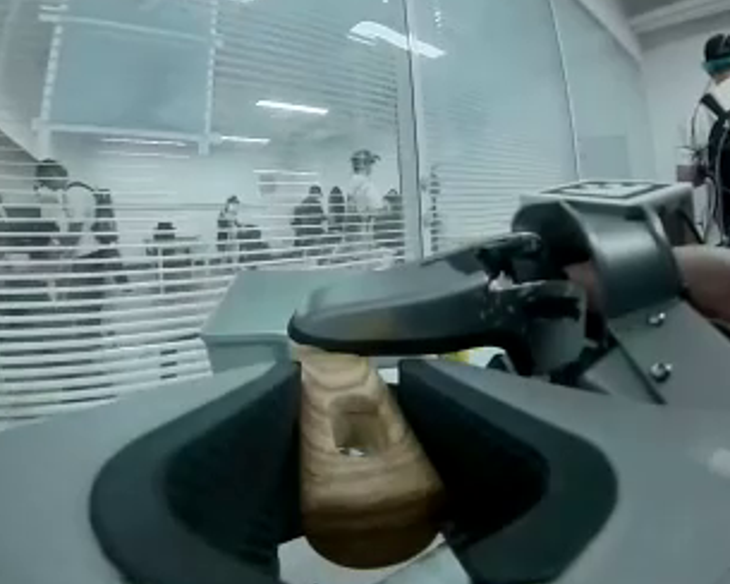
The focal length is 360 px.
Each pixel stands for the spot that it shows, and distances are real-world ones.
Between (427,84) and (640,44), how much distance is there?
304.9 cm

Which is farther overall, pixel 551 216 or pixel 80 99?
pixel 80 99

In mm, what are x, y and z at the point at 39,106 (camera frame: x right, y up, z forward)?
(-549, 272, 420)

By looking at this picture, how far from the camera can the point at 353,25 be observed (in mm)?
718

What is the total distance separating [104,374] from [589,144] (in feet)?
6.802

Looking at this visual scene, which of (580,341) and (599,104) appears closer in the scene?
(580,341)

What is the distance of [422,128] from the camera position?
0.885 meters

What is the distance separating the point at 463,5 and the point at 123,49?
1027 millimetres

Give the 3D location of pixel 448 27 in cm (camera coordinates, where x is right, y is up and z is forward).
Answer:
(26.9, 78.9, 89.2)

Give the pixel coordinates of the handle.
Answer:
[362,491]

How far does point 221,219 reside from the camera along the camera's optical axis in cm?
65.5

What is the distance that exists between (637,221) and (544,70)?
5.174 ft

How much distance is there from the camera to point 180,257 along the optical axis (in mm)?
623

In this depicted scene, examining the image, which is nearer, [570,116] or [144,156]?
[144,156]

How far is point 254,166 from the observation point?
671 mm

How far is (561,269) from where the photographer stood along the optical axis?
146mm

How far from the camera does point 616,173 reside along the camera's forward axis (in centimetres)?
184.5

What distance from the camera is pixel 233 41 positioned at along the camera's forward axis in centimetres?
58.1
